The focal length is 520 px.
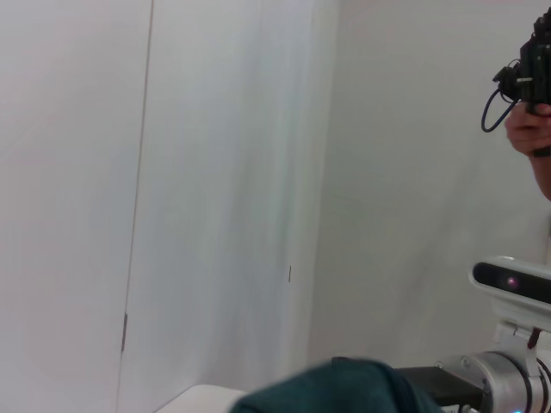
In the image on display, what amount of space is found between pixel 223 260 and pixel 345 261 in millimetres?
798

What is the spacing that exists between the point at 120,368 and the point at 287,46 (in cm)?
74.7

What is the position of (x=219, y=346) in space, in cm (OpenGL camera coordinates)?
(-8.5, -23.0, -87.9)

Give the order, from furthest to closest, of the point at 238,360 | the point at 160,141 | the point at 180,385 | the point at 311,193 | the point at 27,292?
the point at 311,193 > the point at 238,360 > the point at 180,385 > the point at 160,141 > the point at 27,292

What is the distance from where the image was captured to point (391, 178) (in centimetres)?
155.9

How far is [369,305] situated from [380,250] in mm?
168

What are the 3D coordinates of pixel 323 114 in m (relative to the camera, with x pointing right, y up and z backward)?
(0.152, 0.267, -1.487)

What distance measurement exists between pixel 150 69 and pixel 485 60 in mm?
1209

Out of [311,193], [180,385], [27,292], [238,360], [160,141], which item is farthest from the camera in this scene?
[311,193]

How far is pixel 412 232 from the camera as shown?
1.547 meters

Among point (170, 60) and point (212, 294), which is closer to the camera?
point (170, 60)

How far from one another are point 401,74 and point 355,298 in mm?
679

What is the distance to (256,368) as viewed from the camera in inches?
43.18

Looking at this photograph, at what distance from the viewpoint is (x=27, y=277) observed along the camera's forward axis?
17.26 inches

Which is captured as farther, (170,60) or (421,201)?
(421,201)

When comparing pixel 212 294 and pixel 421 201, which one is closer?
pixel 212 294

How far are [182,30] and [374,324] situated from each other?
1.160 m

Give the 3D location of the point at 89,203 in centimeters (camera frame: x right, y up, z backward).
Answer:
(-17.4, 0.5, -50.7)

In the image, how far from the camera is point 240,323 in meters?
0.970

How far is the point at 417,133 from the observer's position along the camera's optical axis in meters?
1.542

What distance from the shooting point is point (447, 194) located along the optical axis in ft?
5.009

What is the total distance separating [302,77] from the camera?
4.041 ft

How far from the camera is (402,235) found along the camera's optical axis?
1.553 m
